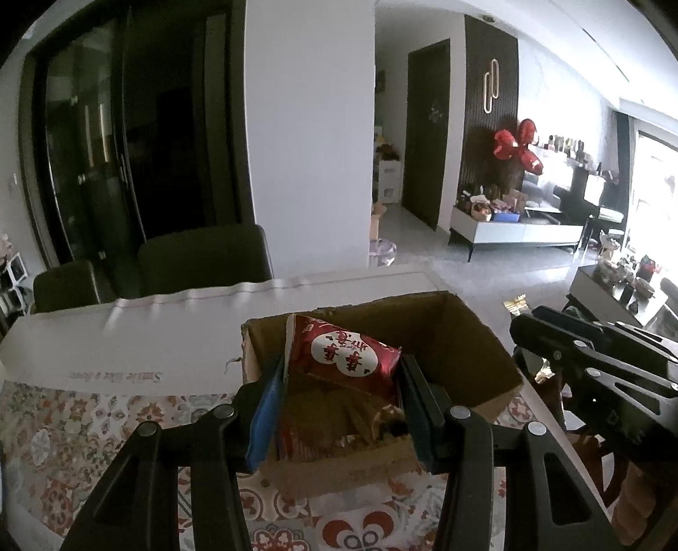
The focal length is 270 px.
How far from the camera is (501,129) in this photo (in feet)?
6.340

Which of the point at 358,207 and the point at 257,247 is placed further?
the point at 358,207

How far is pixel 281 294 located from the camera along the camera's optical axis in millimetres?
555

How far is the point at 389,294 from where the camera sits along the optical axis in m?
0.551

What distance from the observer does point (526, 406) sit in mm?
301

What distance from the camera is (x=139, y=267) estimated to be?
56.5 cm

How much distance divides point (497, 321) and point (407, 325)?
158.4 cm

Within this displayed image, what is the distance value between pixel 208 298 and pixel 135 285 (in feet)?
4.292

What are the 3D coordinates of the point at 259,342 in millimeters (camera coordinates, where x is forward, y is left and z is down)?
(261, 80, 67)

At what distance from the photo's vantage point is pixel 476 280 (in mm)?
1946

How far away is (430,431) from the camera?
0.066 meters

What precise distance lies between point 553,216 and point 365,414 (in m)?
3.270

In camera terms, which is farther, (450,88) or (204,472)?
(450,88)

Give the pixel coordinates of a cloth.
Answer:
(79, 438)

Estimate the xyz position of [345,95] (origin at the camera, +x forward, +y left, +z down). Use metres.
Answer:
(1.052, -0.026, -0.826)

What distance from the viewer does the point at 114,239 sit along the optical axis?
1.197 meters

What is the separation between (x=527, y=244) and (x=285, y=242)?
7.542 feet

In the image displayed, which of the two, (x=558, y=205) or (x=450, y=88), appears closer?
(x=450, y=88)
